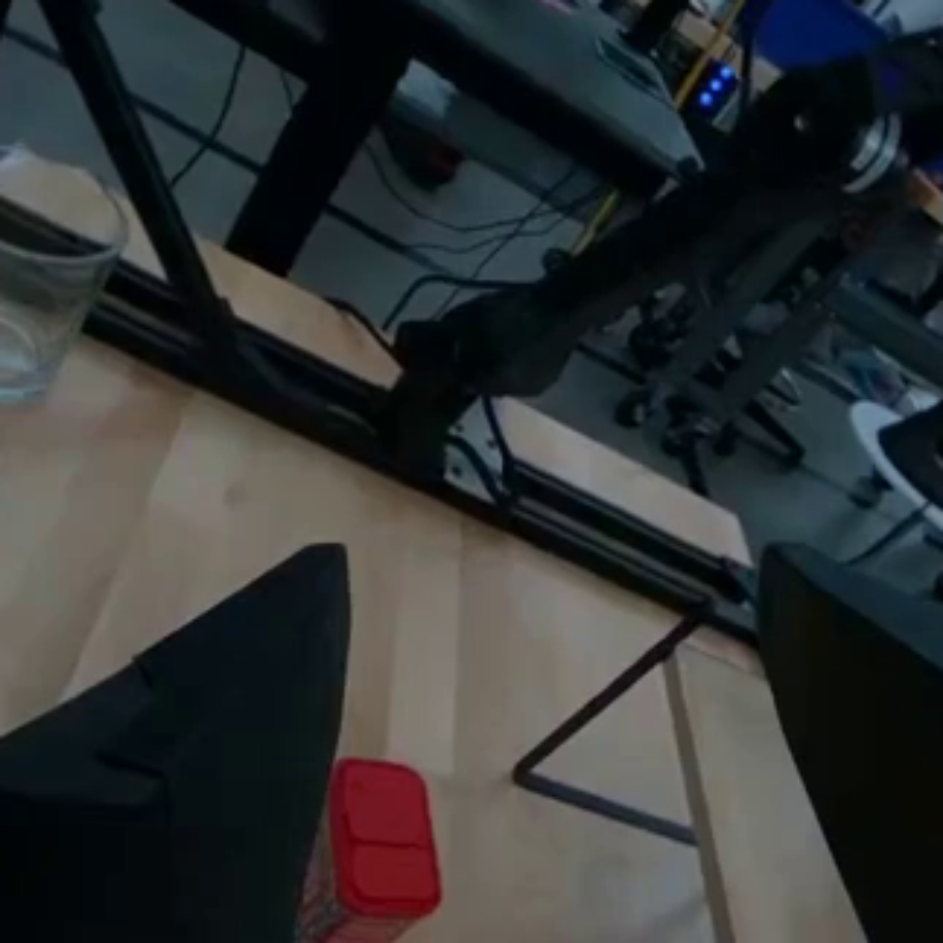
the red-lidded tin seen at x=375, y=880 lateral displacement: 4.8 cm left
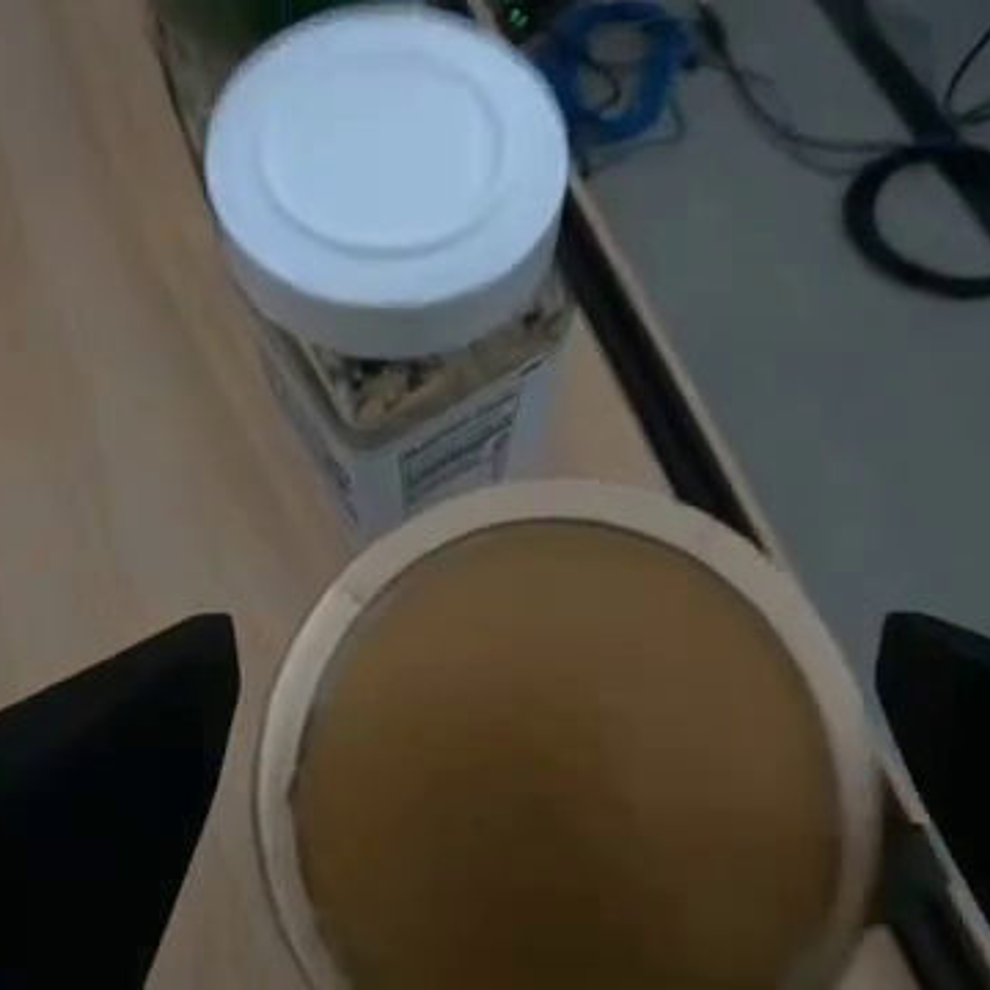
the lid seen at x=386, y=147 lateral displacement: 2.2 cm left
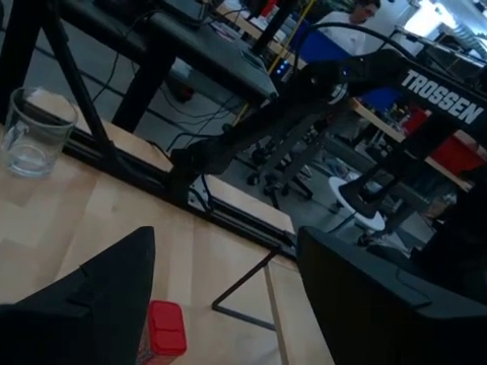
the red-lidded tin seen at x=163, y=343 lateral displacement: 4.8 cm left
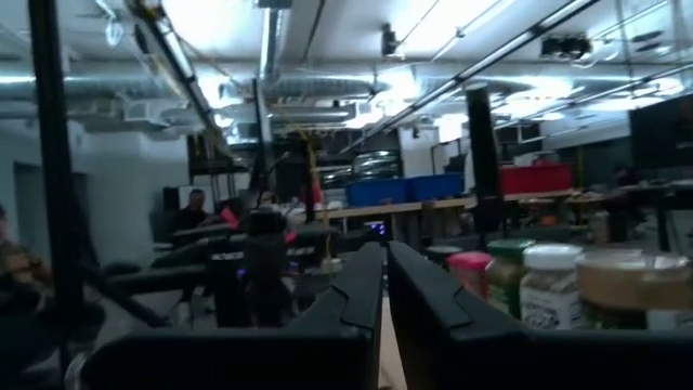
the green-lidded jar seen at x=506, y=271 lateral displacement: 14.1 cm right
